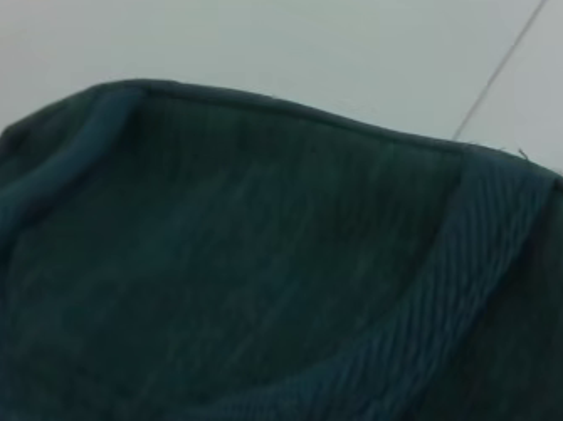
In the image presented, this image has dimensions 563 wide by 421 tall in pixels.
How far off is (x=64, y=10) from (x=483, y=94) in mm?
358

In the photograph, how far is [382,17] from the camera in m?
0.615

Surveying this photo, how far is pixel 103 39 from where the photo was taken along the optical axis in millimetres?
483

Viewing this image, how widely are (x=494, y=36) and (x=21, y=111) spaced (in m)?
0.363

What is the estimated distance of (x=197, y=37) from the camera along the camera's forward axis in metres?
0.522

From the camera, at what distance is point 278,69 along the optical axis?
1.879ft

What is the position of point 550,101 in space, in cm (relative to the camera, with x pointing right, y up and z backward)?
(20.7, 8.4, -79.2)

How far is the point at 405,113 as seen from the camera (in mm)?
672

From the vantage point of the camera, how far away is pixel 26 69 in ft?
1.513

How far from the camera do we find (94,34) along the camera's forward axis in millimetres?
478

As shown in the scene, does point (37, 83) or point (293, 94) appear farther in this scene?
point (293, 94)

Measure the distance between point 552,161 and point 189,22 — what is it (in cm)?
42.2

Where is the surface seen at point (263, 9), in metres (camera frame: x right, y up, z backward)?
(-0.010, 0.108, -0.545)

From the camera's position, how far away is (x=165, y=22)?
0.504 metres

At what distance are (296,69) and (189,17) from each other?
90 millimetres
